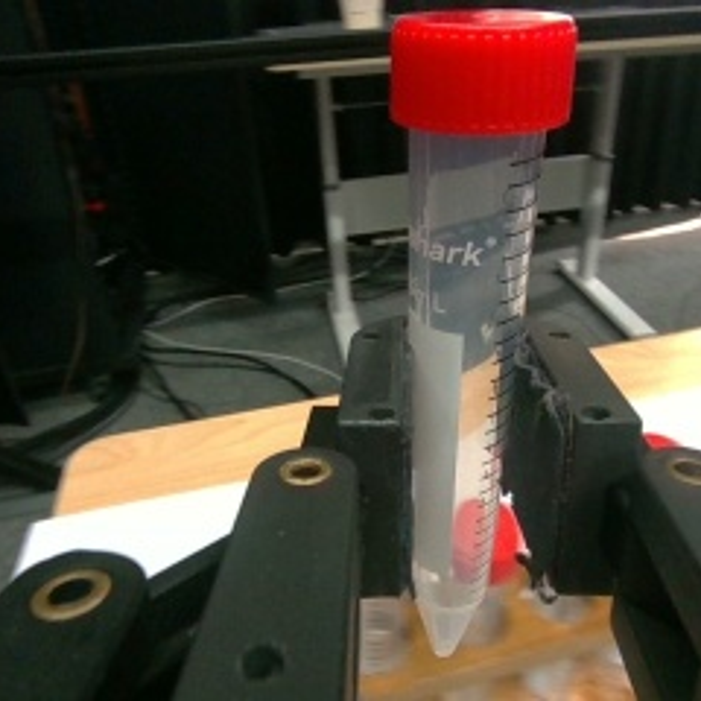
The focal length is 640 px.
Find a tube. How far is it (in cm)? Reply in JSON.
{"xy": [471, 337], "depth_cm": 8.0}
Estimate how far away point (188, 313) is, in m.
1.889
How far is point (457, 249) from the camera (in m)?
0.074
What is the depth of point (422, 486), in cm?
9.6
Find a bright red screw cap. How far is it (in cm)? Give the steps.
Position in the image: (483, 71)
Endpoints: (392, 73), (573, 73)
Size in the image = 573 - 392 = 181 px
Actual size: about 1.9 cm
Depth = focal length * actual size / size in the image = 640 * 1.9 / 181 = 6.7 cm
